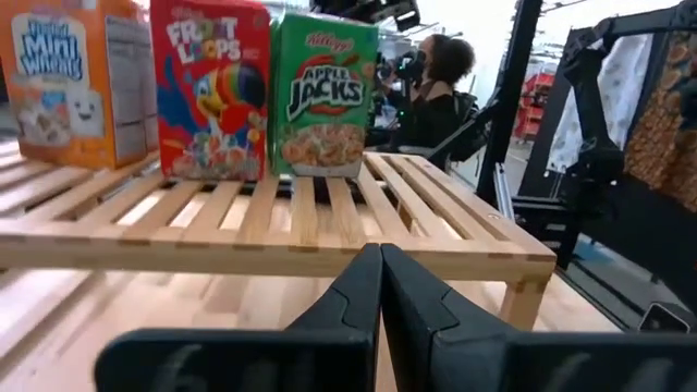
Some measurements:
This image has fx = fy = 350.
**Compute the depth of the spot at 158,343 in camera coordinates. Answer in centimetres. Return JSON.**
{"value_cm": 3.4}

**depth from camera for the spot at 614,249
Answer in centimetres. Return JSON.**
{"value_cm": 263.0}

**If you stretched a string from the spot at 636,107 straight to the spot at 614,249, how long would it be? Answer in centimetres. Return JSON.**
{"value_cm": 105.9}

